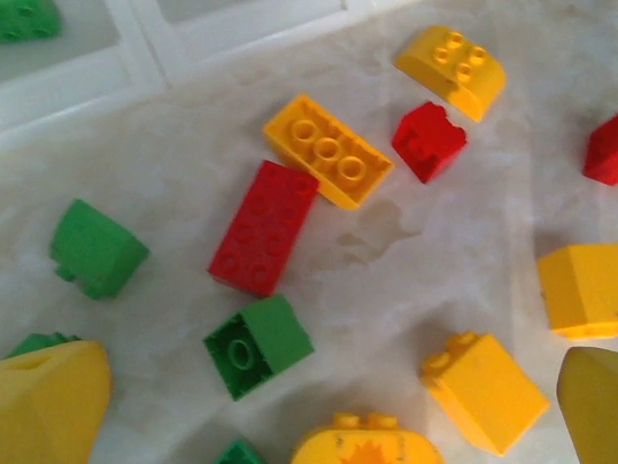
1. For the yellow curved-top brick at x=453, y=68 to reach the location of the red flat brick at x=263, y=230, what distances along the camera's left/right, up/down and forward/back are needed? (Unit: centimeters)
Left: 10.4 cm, down: 9.2 cm, back: 4.5 cm
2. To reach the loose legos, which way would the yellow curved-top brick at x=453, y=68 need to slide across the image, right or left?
Left
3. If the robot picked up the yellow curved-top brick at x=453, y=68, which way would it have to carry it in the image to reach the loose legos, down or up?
Down
